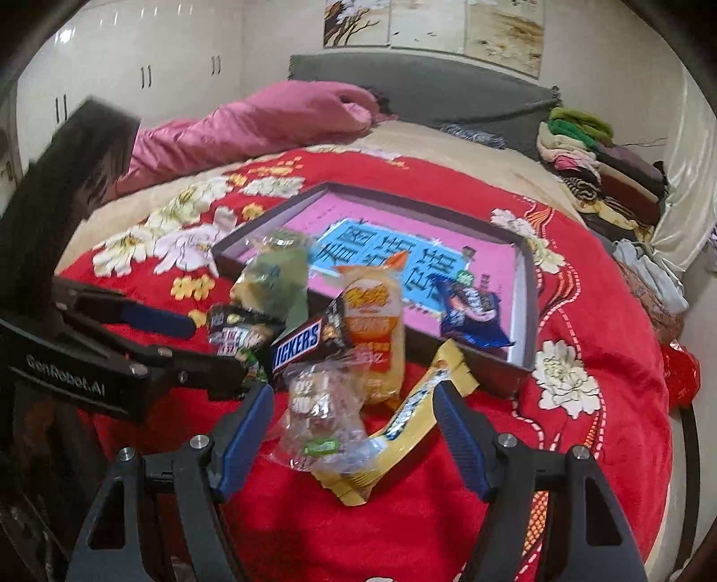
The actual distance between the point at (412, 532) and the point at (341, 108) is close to 101 centimetres.
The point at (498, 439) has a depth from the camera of 7 centimetres.
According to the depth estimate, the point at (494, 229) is 31 centimetres from the camera.
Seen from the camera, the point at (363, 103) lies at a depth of 110 centimetres.
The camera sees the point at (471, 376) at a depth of 17 centimetres.
